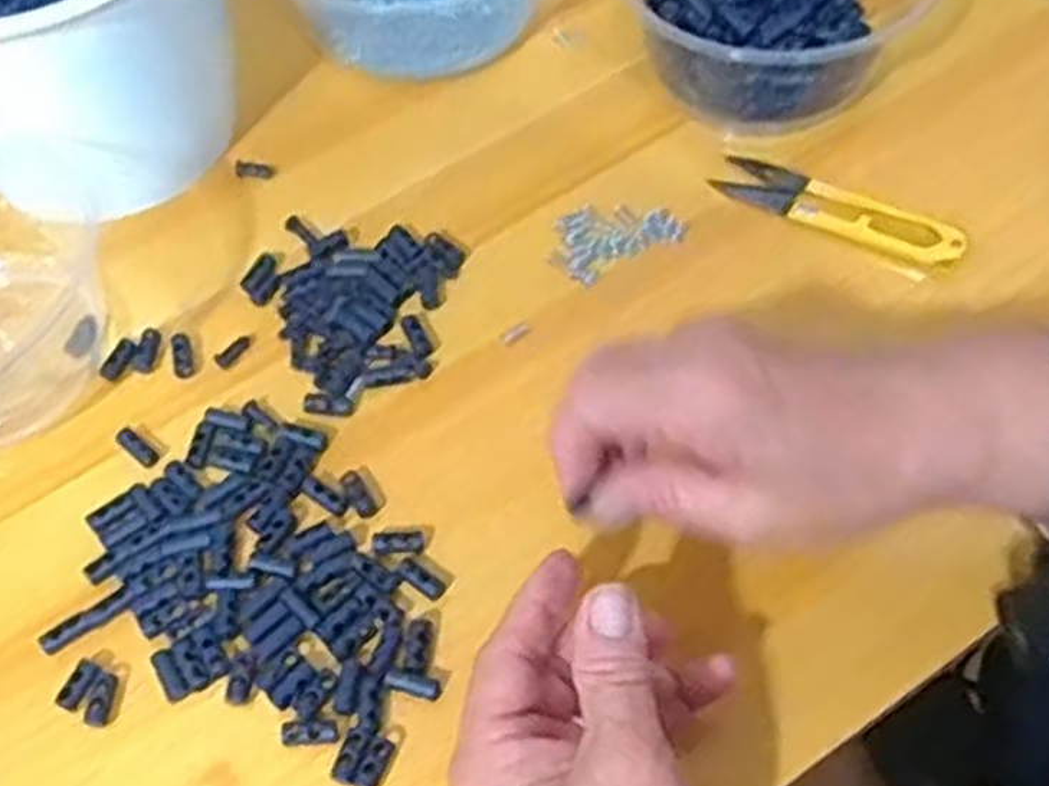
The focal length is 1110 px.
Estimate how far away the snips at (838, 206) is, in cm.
44.8
